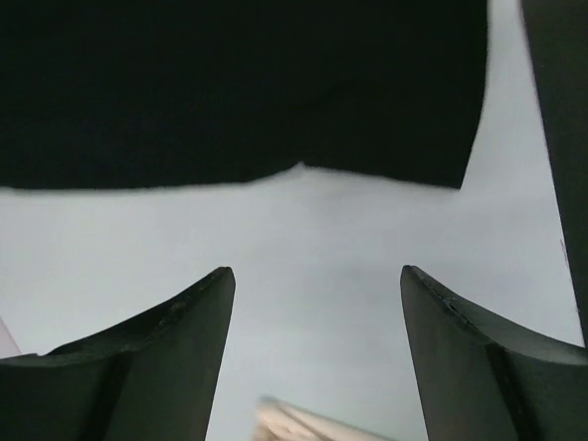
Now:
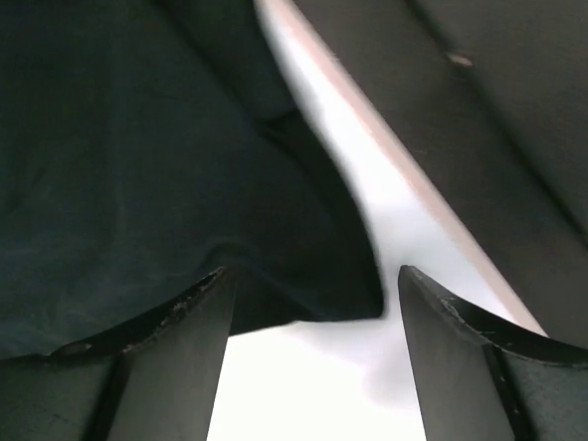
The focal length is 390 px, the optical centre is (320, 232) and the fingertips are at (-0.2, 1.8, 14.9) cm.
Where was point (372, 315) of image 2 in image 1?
[449, 184]
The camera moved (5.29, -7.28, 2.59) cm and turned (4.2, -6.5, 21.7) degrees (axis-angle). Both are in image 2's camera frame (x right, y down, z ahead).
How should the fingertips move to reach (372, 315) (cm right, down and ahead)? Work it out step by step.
Match in image 1: (449, 184)
Lens distortion: small
With the camera's turn undone = (449, 184) rotated by (-4.2, 6.5, -21.7) degrees = (475, 157)
Parallax in y = 157 - 315 = -158 px
Pixels from centre = 157 - 232 = -75 px
Depth = (focal length * move down - pixels from centre * move ahead) / parallax = (390 * (-7.28) - (-75) * 2.59) / (-158) = (-2839.2 - (-194.25)) / (-158) = -2644.95 / (-158) = 16.7 cm
Right of the camera = (x - centre x) * depth / focal length = (372 - 320) * 16.7 / 390 = 2.2 cm
Down from the camera = (y - centre y) * depth / focal length = (315 - 232) * 16.7 / 390 = 3.6 cm
From the fingertips = (right, down, depth) - fingertips = (2.2, 3.6, 16.7) - (-0.2, 1.8, 14.9) = (2.4, 1.8, 1.8) cm
Would the fingertips close on that exact spot? no
